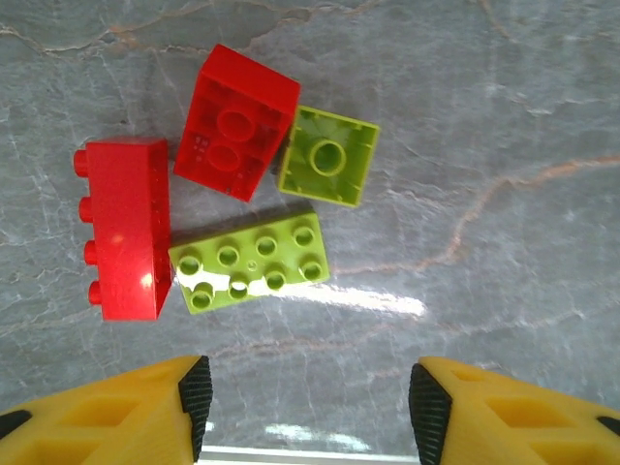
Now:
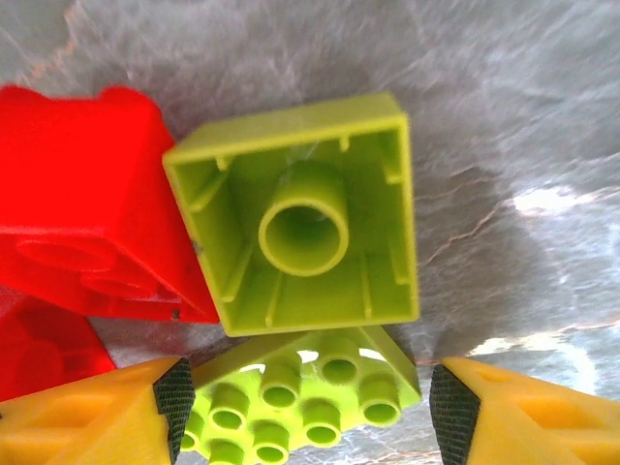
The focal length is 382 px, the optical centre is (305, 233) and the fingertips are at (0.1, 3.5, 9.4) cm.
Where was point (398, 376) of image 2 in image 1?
[324, 258]
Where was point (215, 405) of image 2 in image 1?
[222, 246]
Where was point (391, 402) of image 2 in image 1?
[320, 266]
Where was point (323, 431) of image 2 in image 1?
[277, 279]
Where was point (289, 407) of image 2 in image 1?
[270, 254]
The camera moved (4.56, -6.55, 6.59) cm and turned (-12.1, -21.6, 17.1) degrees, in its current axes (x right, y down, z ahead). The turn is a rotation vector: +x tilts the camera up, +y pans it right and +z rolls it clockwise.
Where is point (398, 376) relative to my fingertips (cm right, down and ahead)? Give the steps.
In image 1: (324, 258)
Lens distortion: small
With the camera's turn undone = (324, 258) rotated by (12.1, 21.6, -17.1) degrees = (473, 145)
Shift in y = 145 - 376 = -231 px
Pixels from centre = 145 - 233 = -88 px
Depth = (focal length * move down - pixels from centre * move ahead) / shift = (382 * (-6.55) - (-88) * 6.59) / (-231) = (-2502.1 - (-579.92)) / (-231) = -1922.18 / (-231) = 8.3 cm
Right of the camera = (x - centre x) * depth / focal length = (398 - 305) * 8.3 / 382 = 2.0 cm
Down from the camera = (y - centre y) * depth / focal length = (376 - 233) * 8.3 / 382 = 3.1 cm
From the fingertips = (right, down, depth) - fingertips = (2.0, 3.1, 8.3) - (0.1, 3.5, 9.4) = (1.9, -0.4, -1.1) cm
Between the fingers? yes
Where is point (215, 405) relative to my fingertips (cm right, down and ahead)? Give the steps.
In image 1: (222, 246)
Lens distortion: small
With the camera's turn undone = (222, 246) rotated by (12.1, 21.6, -17.1) degrees = (361, 167)
Shift in y = 167 - 405 = -238 px
Pixels from centre = 167 - 233 = -66 px
Depth = (focal length * move down - pixels from centre * move ahead) / shift = (382 * (-6.55) - (-66) * 6.59) / (-238) = (-2502.1 - (-434.94)) / (-238) = -2067.16 / (-238) = 8.7 cm
Right of the camera = (x - centre x) * depth / focal length = (215 - 305) * 8.7 / 382 = -2.0 cm
Down from the camera = (y - centre y) * depth / focal length = (405 - 233) * 8.7 / 382 = 3.9 cm
From the fingertips = (right, down, depth) - fingertips = (-2.0, 3.9, 8.7) - (0.1, 3.5, 9.4) = (-2.1, 0.4, -0.7) cm
Between the fingers? maybe
